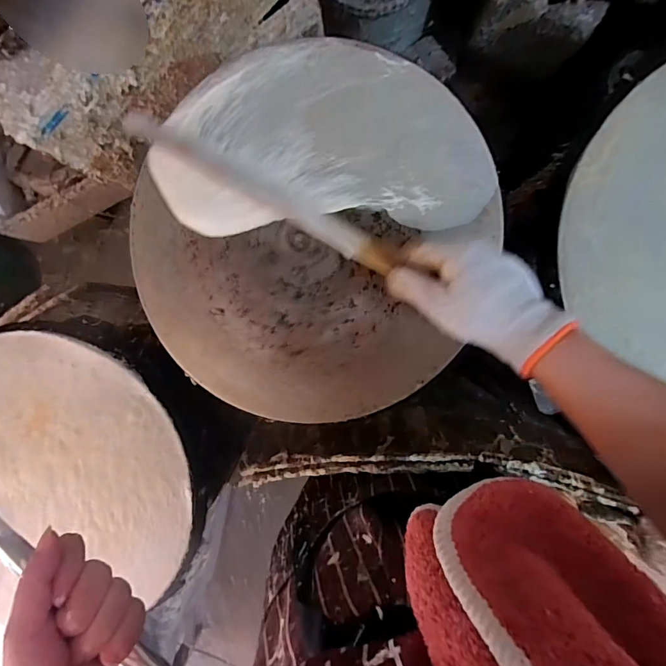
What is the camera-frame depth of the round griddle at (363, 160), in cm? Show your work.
Edges: (316, 38), (316, 423)
Real span parallel to the image plane: about 39.5 cm
Span in the image = 423 - 38 = 385 px
Focal length: about 440 px
Distance = focal length * real span / span in the image = 440 * 39.5 / 385 = 45.1 cm
